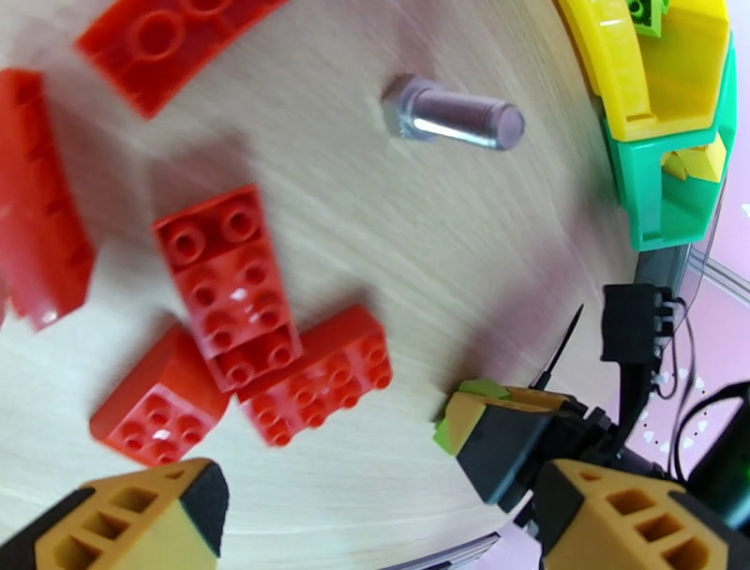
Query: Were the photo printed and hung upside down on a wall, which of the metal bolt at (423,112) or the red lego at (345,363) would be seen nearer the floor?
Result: the metal bolt
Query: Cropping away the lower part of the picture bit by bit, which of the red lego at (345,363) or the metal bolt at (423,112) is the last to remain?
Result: the metal bolt
